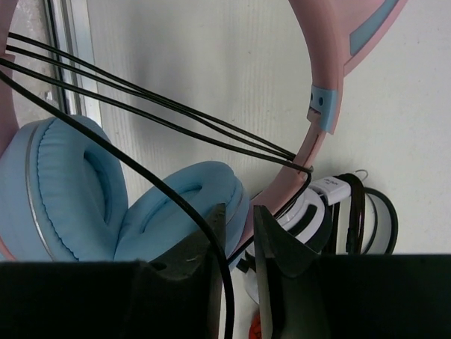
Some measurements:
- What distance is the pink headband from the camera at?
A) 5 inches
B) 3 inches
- A
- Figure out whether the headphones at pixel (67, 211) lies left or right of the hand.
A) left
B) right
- A
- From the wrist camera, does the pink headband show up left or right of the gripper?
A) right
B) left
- A
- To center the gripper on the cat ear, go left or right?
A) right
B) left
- A
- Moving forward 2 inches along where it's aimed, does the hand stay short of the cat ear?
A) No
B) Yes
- B
